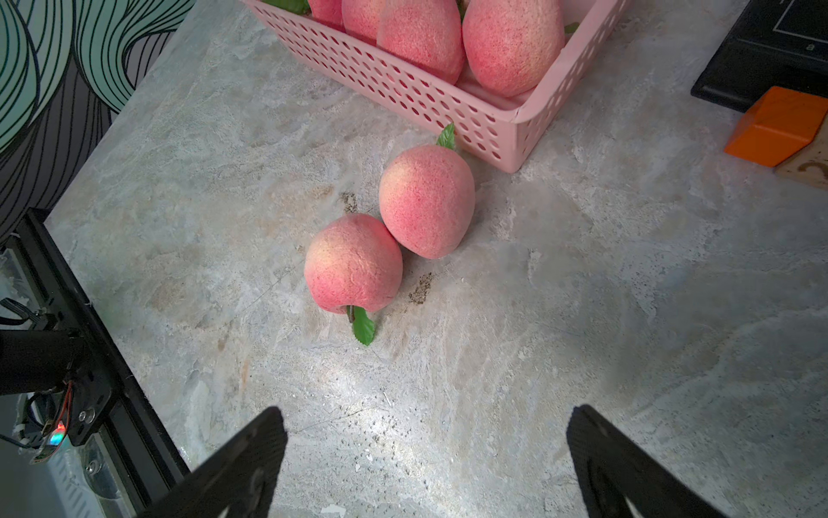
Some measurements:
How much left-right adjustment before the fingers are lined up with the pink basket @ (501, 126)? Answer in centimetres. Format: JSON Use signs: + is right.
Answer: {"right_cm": 5.1}
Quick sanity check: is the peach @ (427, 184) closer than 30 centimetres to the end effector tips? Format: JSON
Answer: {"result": true}
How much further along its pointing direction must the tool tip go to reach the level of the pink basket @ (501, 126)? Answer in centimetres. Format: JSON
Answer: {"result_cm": 14.1}
